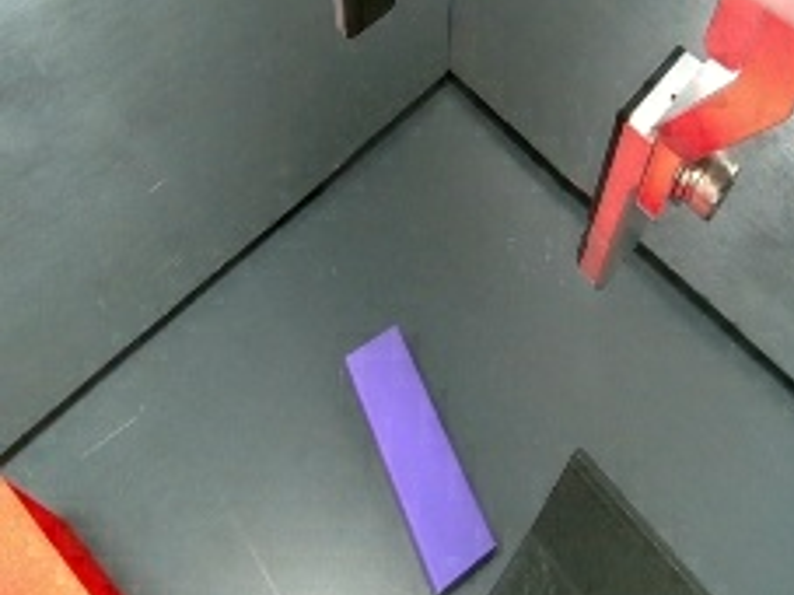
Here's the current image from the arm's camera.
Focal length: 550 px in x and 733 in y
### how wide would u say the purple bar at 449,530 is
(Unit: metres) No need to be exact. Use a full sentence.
Side to side, the width of the purple bar at 449,530 is about 0.03 m.

